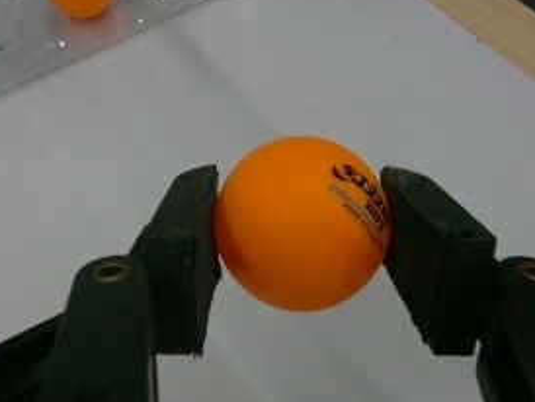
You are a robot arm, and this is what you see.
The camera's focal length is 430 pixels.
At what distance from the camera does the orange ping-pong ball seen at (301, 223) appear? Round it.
7 cm
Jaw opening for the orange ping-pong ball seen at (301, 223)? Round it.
3 cm
